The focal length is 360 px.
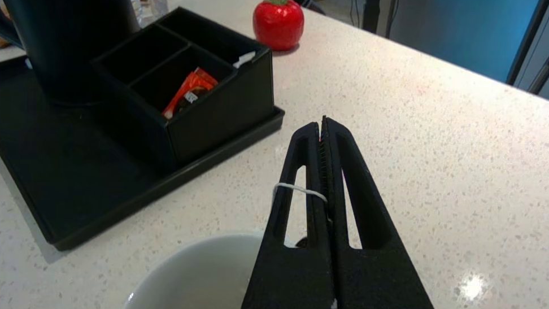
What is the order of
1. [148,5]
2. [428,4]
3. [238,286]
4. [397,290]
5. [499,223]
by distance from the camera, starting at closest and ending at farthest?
[397,290] → [238,286] → [499,223] → [148,5] → [428,4]

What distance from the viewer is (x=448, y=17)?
144.3 cm

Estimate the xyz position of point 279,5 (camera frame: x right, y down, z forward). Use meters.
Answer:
(0.009, -0.212, 0.509)

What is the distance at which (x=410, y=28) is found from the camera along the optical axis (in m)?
1.59

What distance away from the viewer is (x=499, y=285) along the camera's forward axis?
0.24 metres

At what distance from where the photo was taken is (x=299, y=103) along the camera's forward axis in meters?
0.43

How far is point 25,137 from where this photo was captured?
15.76 inches

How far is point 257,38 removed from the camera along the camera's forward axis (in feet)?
1.77

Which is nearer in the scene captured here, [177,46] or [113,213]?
[113,213]

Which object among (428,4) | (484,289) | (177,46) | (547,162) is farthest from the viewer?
(428,4)

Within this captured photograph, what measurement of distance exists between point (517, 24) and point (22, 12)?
58.10 inches

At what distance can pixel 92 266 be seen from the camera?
27.7cm

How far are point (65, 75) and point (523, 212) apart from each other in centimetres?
47.6

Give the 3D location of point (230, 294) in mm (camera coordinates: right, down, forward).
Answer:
(-20, 66, 173)

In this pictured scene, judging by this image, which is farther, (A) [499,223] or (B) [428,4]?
(B) [428,4]

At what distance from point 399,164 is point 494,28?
1.31 metres

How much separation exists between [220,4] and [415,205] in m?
0.57

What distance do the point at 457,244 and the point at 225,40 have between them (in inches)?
11.14

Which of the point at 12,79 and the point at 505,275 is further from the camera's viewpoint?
the point at 12,79

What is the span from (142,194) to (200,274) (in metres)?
0.16

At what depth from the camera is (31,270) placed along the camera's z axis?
27.8cm

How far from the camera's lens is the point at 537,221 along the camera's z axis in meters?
0.28

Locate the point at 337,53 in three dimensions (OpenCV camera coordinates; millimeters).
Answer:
(93, -147, 523)
